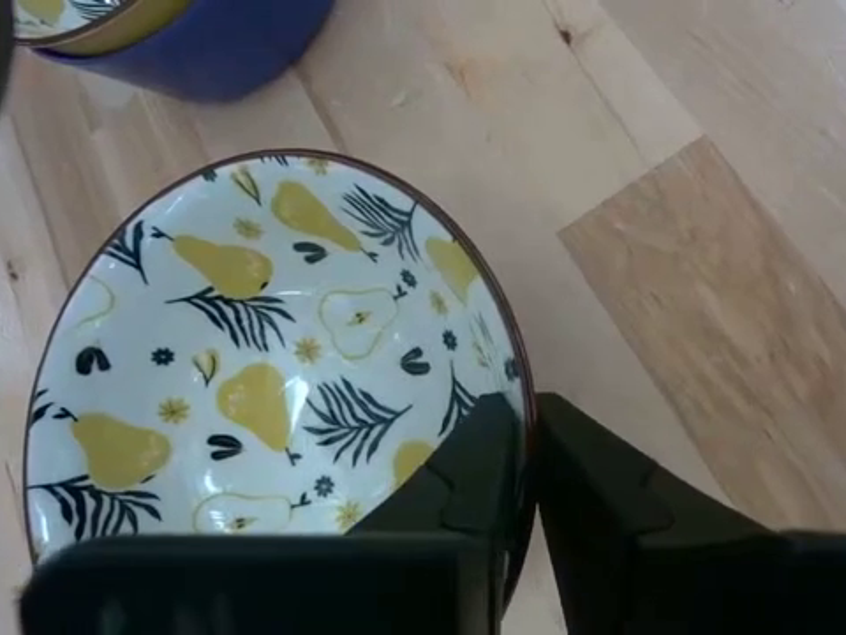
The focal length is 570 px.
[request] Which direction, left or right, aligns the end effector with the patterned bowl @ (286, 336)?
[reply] Left
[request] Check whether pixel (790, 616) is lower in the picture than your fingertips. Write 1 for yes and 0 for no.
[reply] 1
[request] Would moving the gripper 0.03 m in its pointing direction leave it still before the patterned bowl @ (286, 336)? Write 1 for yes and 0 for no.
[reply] 1
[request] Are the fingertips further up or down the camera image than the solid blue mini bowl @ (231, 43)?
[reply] Down
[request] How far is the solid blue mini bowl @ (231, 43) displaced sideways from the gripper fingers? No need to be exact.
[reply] Left: 0.08 m
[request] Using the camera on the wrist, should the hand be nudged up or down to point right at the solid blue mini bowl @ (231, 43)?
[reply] Up
